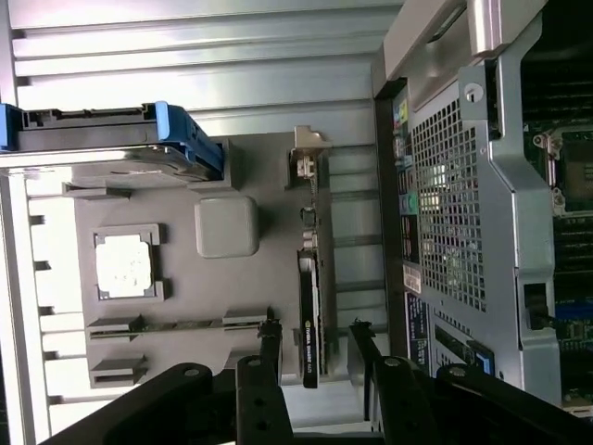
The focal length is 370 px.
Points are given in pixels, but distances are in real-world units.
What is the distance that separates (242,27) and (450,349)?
1.009ft

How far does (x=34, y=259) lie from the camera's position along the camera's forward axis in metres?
0.318

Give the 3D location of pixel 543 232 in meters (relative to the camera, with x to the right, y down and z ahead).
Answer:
(0.104, 0.002, 0.152)

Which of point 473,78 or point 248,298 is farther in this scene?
point 248,298

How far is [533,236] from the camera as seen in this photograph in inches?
5.98

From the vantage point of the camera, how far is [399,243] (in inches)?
11.96

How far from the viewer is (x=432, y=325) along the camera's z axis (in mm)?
303

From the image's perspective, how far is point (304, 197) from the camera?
311 millimetres

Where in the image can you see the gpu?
(309, 305)

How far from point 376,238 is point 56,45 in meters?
0.324

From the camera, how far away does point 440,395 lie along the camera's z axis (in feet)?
0.318

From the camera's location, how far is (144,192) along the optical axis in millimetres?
307

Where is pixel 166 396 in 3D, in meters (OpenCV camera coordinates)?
(-0.031, 0.040, 0.086)

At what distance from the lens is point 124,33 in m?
0.312

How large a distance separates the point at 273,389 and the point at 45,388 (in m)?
0.336

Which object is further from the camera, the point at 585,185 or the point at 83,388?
the point at 83,388

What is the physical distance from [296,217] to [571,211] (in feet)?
0.755

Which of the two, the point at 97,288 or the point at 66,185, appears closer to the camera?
the point at 66,185
